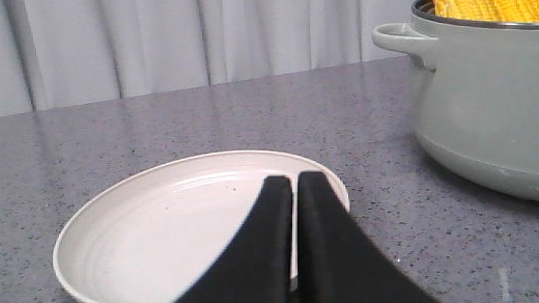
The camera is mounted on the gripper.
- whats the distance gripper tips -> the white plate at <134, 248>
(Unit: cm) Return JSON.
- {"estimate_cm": 27.9}
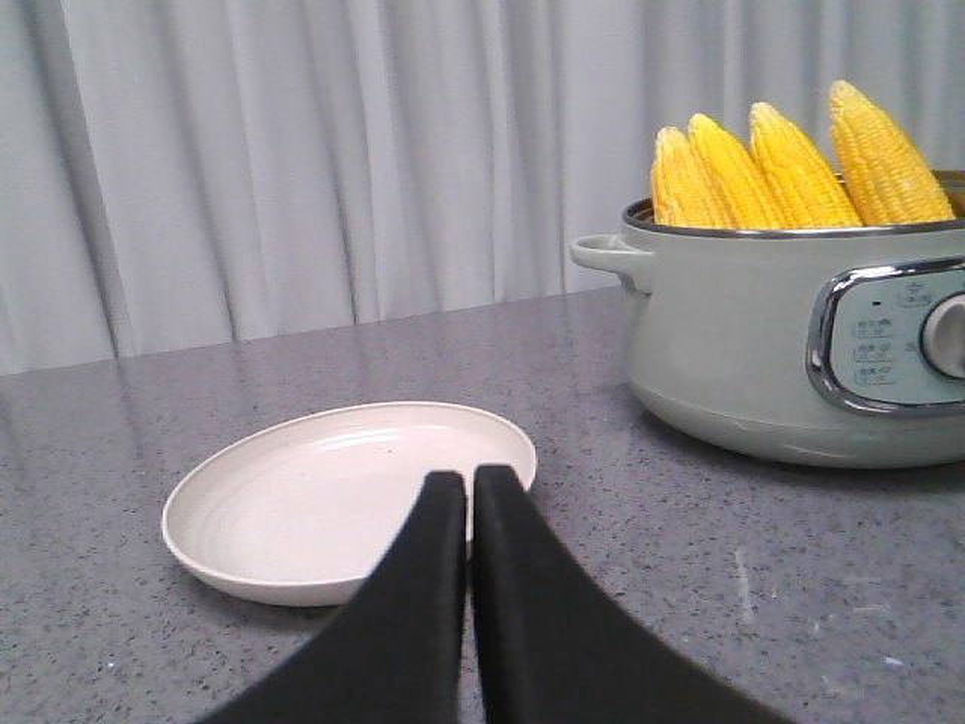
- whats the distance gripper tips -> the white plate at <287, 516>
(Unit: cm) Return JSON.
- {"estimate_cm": 31.5}
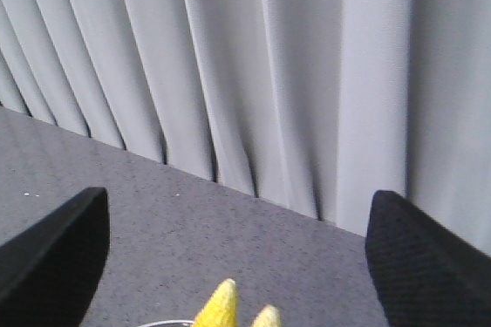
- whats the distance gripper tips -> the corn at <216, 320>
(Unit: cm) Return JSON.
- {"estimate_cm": 28.2}
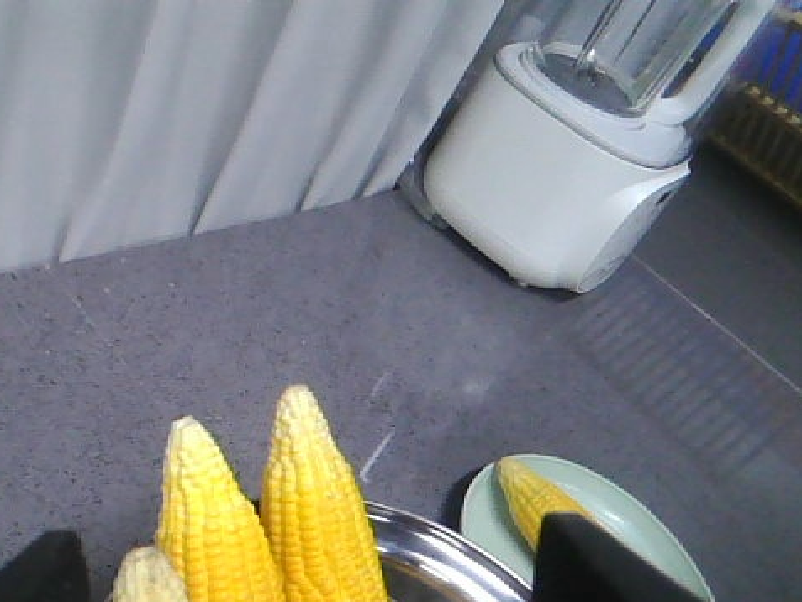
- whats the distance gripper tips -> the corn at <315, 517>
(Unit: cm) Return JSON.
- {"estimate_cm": 20.2}
